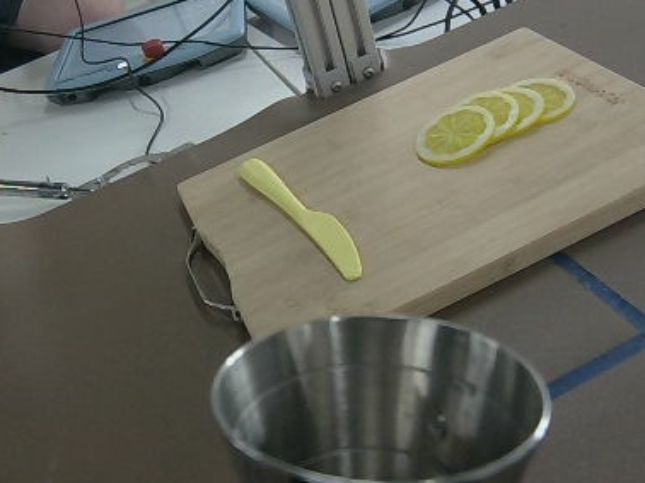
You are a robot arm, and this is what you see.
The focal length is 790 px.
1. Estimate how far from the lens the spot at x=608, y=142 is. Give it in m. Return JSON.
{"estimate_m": 0.531}
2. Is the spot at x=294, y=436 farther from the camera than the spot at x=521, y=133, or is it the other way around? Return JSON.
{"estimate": "spot at x=521, y=133"}
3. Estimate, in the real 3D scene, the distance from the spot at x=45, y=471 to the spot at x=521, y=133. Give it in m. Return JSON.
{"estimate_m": 0.381}
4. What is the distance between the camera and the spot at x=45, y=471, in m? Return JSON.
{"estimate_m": 0.457}
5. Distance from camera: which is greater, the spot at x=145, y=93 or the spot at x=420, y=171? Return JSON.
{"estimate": "spot at x=145, y=93"}
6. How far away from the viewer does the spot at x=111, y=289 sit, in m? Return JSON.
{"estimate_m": 0.575}
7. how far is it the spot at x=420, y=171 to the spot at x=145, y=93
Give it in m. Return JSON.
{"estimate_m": 0.619}
